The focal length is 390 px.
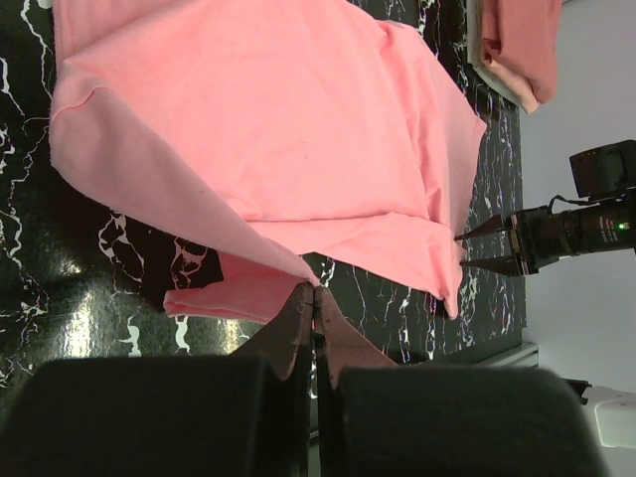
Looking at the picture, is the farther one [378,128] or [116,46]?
[378,128]

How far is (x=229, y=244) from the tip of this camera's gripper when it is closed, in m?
0.048

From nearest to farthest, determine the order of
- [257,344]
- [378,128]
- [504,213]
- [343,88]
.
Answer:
[257,344] < [343,88] < [378,128] < [504,213]

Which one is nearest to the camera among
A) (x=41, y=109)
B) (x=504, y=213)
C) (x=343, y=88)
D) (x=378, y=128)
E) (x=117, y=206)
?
(x=117, y=206)

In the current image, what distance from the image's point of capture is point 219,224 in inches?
6.88

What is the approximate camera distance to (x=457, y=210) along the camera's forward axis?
57.4 centimetres

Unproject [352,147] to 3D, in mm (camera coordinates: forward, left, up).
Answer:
(405, -34, 99)

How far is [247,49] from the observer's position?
0.317m

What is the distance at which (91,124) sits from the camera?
0.658ft

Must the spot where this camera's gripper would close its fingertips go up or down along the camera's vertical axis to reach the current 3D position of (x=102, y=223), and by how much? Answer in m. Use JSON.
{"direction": "up", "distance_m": 0.031}

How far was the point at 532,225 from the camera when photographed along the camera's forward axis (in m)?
0.500

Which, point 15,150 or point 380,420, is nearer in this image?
point 380,420

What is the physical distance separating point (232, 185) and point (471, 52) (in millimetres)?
529

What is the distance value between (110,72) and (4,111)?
0.197ft

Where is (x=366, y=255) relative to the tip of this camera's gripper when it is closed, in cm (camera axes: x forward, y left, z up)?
(27.0, -5.2, 0.5)

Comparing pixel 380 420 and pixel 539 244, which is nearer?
pixel 380 420

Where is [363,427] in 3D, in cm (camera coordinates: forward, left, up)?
(3.1, -0.4, -1.5)

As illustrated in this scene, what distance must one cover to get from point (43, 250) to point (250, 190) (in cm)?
15.0

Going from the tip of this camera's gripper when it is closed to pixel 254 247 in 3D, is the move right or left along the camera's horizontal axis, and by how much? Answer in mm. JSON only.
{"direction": "left", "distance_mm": 26}

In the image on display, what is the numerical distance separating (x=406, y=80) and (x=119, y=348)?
0.407 m

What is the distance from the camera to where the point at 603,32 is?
0.752m

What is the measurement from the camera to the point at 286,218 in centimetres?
34.4

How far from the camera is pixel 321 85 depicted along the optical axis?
37.5cm

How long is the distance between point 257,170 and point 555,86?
644 mm

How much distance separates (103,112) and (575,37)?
3.064 feet

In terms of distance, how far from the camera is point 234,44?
0.307m

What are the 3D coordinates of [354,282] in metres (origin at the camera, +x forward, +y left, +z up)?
(0.410, -0.037, -0.043)
